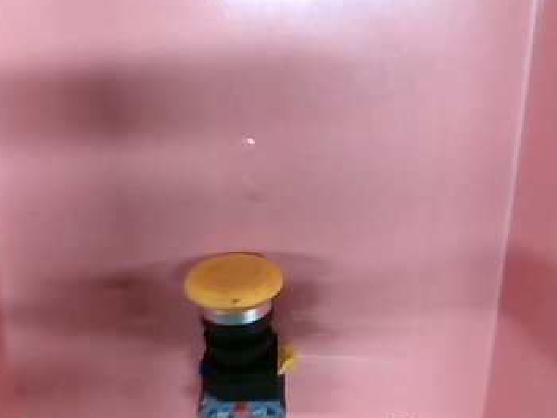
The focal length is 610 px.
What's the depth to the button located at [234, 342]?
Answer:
0.237 m
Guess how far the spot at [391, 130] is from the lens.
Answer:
0.244 m
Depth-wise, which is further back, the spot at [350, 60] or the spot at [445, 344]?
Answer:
The spot at [445, 344]
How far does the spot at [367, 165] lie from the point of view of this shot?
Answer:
0.248 m
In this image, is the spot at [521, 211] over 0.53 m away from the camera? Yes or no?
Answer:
No
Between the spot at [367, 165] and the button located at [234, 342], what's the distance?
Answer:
0.088 m
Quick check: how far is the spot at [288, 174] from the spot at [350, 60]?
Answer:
0.051 m
